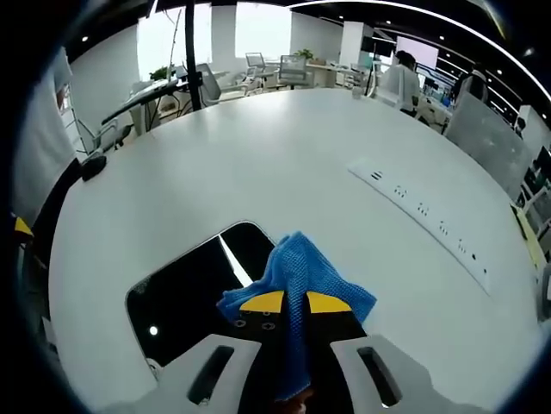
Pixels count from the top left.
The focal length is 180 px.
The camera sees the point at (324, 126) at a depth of thirty-five centimetres.
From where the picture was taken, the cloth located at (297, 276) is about eleven centimetres away.
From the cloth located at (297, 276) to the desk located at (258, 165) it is eighteen centimetres.
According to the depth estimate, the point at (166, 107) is two hundred seventy-one centimetres from the camera.
